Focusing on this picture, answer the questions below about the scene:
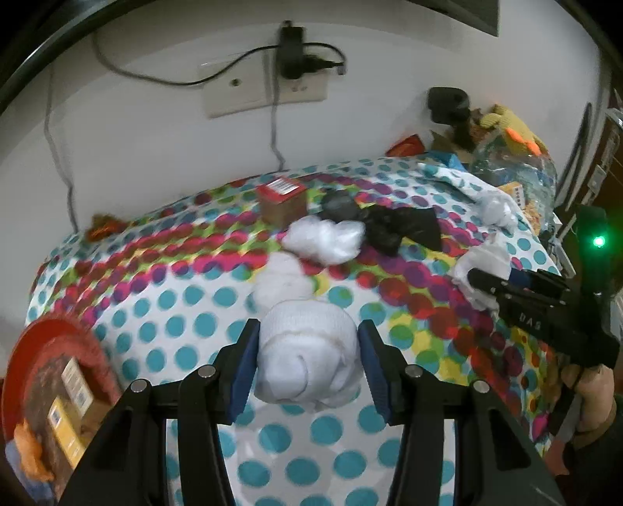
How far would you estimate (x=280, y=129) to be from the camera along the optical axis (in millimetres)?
315

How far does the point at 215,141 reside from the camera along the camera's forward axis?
0.29 m

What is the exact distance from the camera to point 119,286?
0.751 ft

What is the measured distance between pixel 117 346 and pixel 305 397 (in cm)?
22.4

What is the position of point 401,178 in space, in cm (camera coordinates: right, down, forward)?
(15.1, -14.2, 36.1)

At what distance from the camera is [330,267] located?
246 mm

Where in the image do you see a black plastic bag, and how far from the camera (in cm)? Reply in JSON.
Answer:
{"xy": [389, 228], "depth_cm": 24.3}

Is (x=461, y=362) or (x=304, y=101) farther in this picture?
(x=304, y=101)

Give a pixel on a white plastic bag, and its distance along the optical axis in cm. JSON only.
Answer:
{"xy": [325, 237], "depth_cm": 22.6}

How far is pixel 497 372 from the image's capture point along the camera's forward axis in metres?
0.16

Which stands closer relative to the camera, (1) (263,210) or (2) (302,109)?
(1) (263,210)

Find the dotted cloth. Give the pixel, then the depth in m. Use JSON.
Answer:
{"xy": [175, 295], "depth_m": 0.224}

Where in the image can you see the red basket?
(23, 369)

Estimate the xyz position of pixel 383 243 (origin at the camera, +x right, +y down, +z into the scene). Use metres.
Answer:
(0.077, -0.022, 0.245)

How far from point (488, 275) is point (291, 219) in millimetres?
222

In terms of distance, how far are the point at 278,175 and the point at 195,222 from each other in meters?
0.15

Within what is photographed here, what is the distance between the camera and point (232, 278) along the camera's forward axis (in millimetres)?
238

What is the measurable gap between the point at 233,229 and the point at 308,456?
255mm

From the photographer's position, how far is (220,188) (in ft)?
1.11

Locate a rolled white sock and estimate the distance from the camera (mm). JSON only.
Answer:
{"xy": [307, 354], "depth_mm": 86}

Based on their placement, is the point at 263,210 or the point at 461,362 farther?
the point at 263,210

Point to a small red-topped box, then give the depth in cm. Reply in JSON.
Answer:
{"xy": [282, 202], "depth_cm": 24.9}

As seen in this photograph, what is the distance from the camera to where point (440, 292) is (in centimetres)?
22.4
